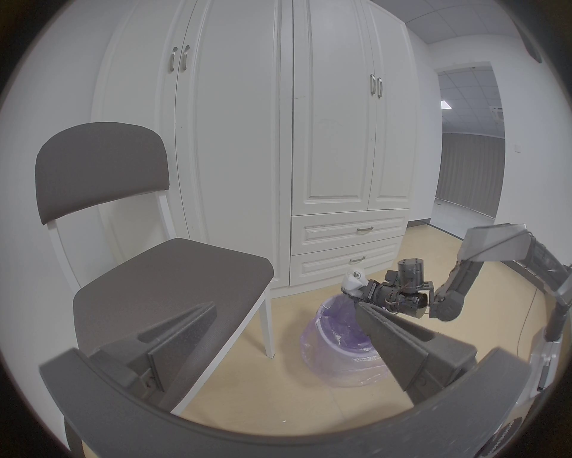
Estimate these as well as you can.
| distance from camera to the point at (208, 122) | 16 in. |
| distance camera to the point at (326, 348) | 13 in. |
| depth to the point at (263, 167) | 20 in. |
| straight-line distance the point at (288, 243) to the point at (337, 316) | 14 in. |
| the point at (285, 222) depth (from camera) | 24 in. |
